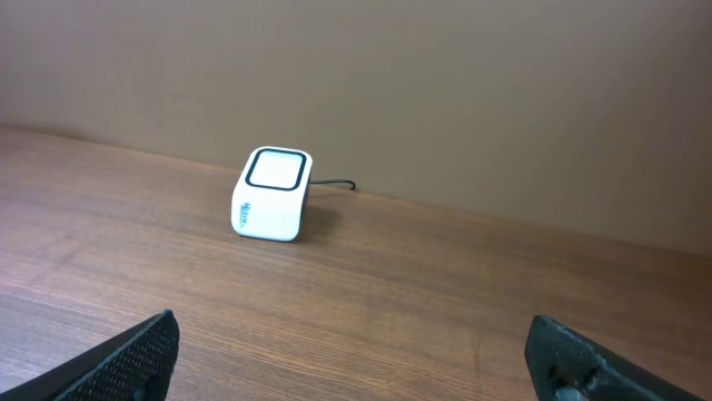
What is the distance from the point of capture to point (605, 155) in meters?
0.540

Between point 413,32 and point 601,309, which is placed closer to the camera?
point 601,309

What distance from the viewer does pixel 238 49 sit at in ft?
1.923

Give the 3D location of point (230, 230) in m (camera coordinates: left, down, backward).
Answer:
(0.163, 0.041, -0.484)

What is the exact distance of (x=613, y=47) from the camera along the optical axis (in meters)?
0.482

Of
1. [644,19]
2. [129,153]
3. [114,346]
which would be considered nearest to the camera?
[114,346]

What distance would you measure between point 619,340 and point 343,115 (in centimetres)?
46.7

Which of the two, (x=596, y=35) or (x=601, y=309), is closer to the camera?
(x=601, y=309)

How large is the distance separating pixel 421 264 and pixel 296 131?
1.040 feet

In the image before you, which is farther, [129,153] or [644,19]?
[129,153]

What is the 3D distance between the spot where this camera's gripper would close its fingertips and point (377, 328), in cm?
27.6

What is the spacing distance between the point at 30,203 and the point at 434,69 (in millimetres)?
595

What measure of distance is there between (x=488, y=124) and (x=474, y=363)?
363 mm

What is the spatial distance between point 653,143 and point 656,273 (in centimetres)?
18.8

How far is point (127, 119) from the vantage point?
0.684 metres

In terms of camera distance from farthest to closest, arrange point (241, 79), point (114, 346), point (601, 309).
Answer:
point (241, 79), point (601, 309), point (114, 346)

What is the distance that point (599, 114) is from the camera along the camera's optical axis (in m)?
0.519

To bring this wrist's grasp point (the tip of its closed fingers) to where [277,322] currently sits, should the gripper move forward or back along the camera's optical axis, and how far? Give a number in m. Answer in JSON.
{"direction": "forward", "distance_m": 0.250}

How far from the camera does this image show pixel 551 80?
1.683ft

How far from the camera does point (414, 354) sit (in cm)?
32.9

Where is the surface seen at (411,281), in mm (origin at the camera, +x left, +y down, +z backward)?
(-69, 97, -428)

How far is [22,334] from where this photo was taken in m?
0.299

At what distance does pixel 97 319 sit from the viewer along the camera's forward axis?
32.2cm

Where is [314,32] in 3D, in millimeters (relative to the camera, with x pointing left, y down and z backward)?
(58, -255, -552)

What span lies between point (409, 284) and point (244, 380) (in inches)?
8.29

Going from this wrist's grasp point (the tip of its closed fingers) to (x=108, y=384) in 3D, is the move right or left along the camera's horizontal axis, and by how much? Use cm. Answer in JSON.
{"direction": "left", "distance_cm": 4.7}

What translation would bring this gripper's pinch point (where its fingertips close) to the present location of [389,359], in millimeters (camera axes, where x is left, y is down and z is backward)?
(-34, 107, -226)
